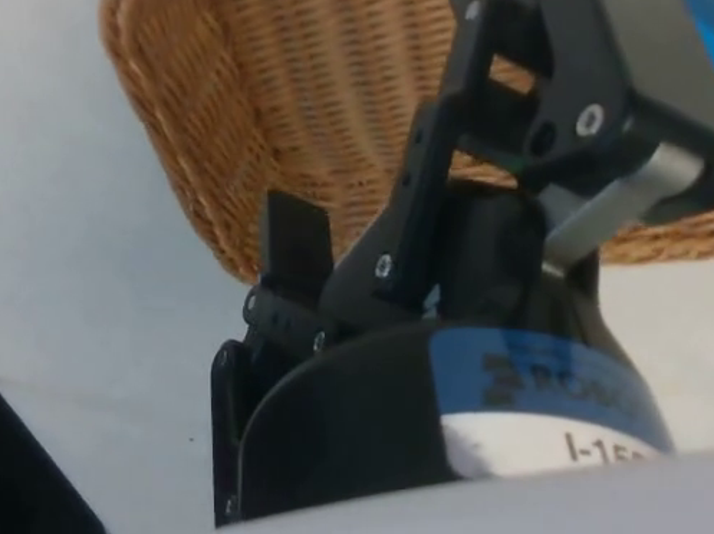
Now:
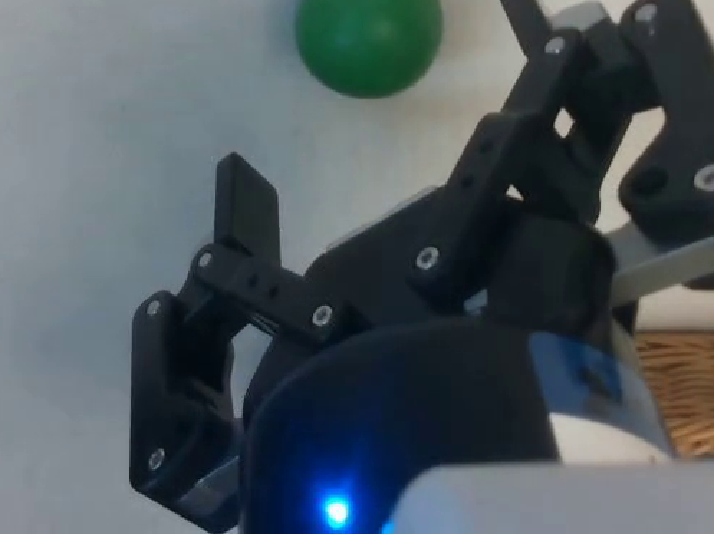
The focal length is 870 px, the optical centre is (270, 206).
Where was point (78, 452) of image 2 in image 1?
out of view
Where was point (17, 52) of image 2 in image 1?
out of view
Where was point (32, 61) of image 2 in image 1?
out of view
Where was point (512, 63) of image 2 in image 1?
out of view
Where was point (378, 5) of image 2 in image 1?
out of view
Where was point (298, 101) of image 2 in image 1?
out of view
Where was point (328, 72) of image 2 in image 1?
out of view
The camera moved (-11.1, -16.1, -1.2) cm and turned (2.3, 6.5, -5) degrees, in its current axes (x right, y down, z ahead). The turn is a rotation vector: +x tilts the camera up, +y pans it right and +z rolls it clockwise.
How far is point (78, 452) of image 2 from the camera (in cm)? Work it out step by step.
Match in image 1: out of view, so can't triangulate
Depth by eye ≈ 46.1 cm
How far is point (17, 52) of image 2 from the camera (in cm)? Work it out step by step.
Match in image 1: out of view, so can't triangulate
Depth by eye ≈ 30.7 cm
